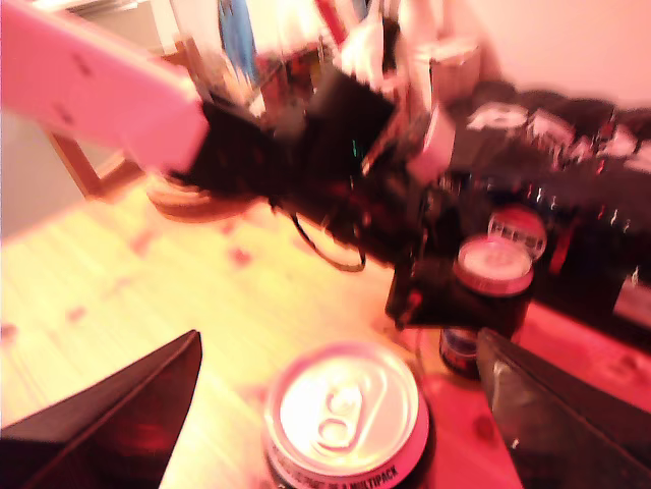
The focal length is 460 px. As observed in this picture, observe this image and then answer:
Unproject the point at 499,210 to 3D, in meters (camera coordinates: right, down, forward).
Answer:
(0.169, -0.037, 0.464)

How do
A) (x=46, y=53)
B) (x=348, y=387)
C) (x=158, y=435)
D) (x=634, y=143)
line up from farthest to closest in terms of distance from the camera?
(x=634, y=143), (x=46, y=53), (x=348, y=387), (x=158, y=435)

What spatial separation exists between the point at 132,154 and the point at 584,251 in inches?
14.93

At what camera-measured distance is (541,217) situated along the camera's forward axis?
435 millimetres

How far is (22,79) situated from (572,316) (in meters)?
0.482

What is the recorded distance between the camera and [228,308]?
21.35 inches

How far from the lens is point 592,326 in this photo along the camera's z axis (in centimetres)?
44.8

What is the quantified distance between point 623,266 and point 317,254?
336 mm

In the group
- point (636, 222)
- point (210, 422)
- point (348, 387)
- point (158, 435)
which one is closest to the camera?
point (158, 435)

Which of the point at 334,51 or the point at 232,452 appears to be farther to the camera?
the point at 334,51

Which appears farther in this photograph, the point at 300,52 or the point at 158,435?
the point at 300,52

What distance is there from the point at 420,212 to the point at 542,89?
382 mm

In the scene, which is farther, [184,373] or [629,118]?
[629,118]

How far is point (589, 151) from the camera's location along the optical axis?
0.487 meters

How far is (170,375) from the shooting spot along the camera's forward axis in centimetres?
10.9

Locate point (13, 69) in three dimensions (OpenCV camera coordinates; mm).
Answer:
(-167, -93, 241)

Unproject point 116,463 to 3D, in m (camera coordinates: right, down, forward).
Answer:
(-0.042, 0.042, 0.090)

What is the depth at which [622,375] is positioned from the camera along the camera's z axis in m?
0.411

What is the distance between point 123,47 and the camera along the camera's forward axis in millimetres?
272

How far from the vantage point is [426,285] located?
0.318 metres

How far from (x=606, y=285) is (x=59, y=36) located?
17.70 inches

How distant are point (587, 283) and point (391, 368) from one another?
0.333m

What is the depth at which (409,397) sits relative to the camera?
0.163 metres
